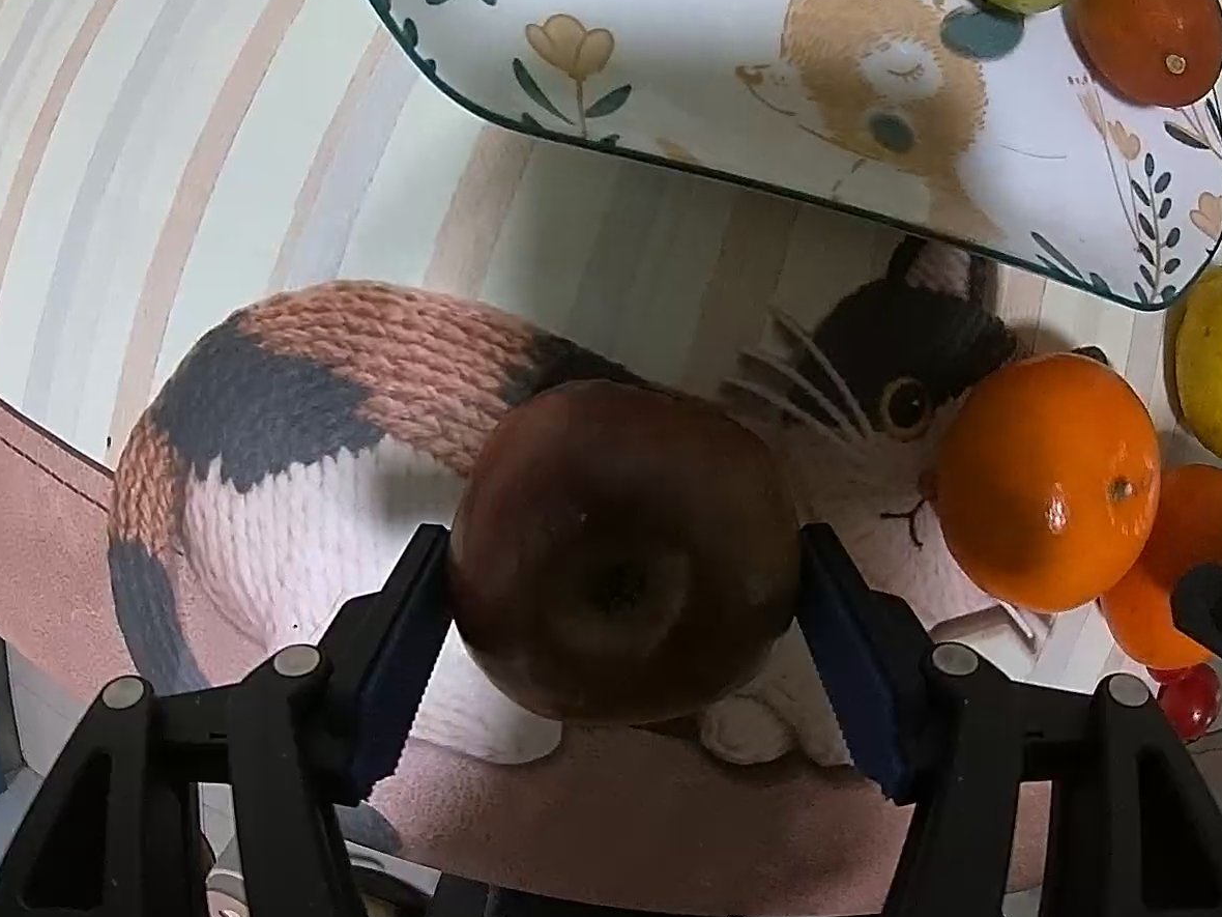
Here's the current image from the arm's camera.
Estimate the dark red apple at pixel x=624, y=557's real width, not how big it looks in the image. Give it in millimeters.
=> 55 millimeters
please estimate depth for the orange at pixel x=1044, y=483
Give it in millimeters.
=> 105 millimeters
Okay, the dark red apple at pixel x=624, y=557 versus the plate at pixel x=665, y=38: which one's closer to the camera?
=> the dark red apple
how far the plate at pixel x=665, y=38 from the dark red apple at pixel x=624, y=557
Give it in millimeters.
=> 119 millimeters
